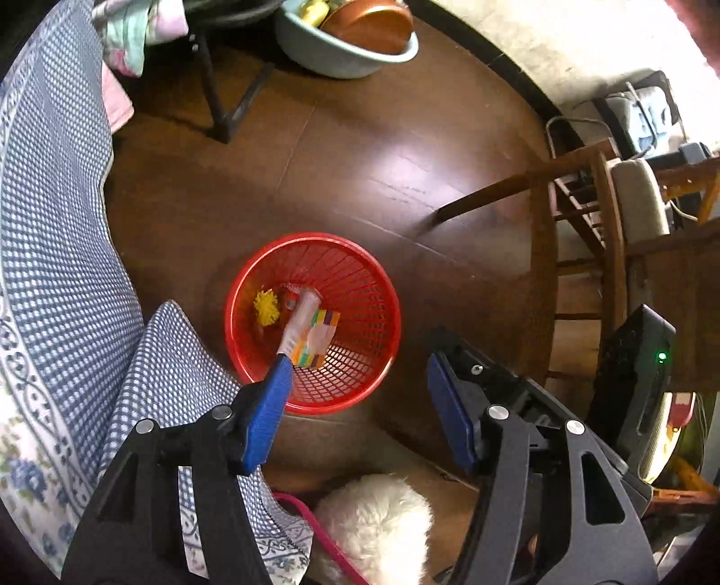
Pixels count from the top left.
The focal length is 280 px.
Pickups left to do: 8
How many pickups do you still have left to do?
I have 8 pickups left to do.

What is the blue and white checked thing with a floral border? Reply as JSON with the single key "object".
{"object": "cloth"}

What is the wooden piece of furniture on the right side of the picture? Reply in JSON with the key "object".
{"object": "chair"}

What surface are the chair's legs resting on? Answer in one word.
Floor

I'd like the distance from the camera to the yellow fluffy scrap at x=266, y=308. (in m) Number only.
0.41

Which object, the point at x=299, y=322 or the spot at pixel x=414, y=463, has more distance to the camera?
spot at pixel x=414, y=463

